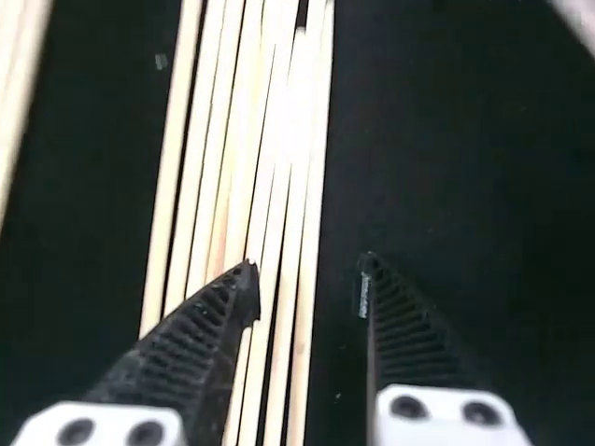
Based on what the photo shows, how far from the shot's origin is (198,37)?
0.468ft

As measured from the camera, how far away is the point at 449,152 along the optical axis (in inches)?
5.88

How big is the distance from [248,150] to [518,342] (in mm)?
118

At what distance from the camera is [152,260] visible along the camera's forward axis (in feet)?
0.48

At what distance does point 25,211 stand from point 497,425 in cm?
14.8

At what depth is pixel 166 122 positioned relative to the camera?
14.3 cm

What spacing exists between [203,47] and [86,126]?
4.8 cm

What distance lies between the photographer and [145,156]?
143 millimetres

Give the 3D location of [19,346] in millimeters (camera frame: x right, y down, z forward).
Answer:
(-95, 42, 144)

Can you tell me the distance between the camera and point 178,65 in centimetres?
14.2

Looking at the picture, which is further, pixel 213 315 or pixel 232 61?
pixel 232 61

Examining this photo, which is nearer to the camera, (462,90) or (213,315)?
(213,315)

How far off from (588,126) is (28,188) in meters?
0.20

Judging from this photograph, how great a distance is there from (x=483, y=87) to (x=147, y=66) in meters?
0.12

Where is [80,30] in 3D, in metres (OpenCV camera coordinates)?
(-0.072, -0.065, 0.140)

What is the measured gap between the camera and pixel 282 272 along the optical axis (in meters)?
0.15

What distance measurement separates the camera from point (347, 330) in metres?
0.15

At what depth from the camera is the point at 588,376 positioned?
0.517 ft

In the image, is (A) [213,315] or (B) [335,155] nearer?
(A) [213,315]

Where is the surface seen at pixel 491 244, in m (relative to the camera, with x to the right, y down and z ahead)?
(0.069, 0.008, 0.152)

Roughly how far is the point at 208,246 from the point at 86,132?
5.6cm
